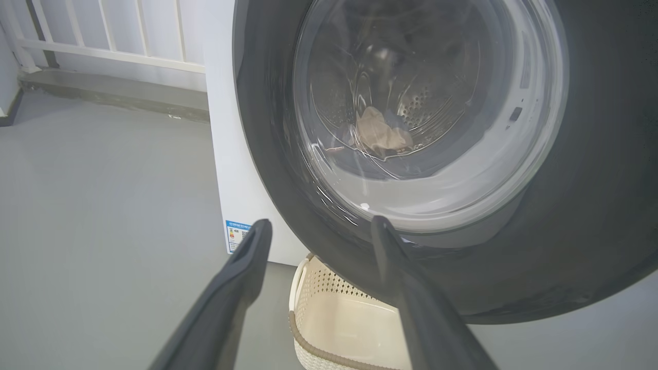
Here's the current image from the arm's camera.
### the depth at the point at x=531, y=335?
~54.3 cm

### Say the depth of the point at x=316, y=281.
~54.2 cm

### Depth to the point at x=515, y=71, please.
~34.1 cm

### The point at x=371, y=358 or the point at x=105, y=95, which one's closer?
the point at x=371, y=358

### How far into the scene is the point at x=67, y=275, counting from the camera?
~51.8 cm

